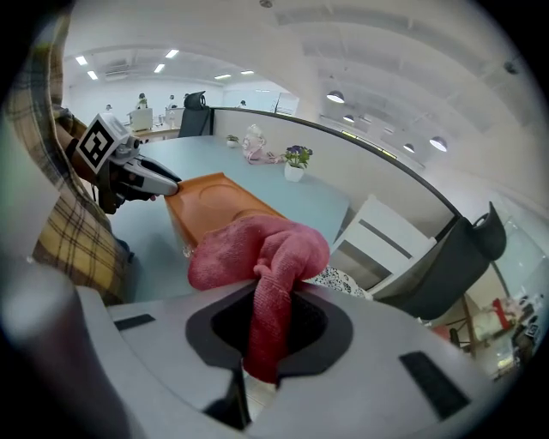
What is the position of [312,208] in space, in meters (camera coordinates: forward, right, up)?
(0.420, 0.123, 0.024)

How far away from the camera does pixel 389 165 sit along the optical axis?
1.467ft

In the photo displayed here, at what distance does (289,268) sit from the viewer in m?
0.08

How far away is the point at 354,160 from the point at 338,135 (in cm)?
14.8

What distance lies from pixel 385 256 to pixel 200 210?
0.70 meters

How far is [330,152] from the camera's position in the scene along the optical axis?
0.58m

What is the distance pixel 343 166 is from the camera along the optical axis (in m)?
0.57

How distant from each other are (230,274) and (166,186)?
7.30 inches

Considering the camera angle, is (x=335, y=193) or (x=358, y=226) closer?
(x=358, y=226)

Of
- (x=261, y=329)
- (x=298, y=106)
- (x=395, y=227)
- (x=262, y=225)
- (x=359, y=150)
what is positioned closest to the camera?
(x=261, y=329)

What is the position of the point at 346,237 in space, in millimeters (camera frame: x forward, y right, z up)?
(540, 324, -96)

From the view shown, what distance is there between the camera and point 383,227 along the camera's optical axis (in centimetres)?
43.6

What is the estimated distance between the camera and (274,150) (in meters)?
0.75

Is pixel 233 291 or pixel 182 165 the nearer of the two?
pixel 233 291

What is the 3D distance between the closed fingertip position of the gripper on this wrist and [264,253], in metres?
0.02

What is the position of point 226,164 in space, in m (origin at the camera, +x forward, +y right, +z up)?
(0.533, -0.222, 0.232)

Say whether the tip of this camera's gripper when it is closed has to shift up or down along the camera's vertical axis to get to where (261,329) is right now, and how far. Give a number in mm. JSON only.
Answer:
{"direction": "down", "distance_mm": 26}

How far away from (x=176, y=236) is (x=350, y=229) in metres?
0.61

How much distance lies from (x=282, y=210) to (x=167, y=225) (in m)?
0.29

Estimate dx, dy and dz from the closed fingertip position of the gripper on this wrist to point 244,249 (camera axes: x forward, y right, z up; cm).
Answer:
(0.9, -2.2, 2.2)

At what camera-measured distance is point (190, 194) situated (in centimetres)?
21.4

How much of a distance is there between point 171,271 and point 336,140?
0.75 metres

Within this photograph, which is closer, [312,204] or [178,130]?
[312,204]

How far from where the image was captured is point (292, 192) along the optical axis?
469 mm

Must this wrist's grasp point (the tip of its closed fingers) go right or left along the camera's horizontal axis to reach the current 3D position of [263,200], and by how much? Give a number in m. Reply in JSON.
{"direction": "left", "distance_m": 0.029}

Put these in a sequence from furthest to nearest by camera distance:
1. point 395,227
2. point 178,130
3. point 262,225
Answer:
point 178,130 > point 395,227 > point 262,225

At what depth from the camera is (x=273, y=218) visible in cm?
12.7
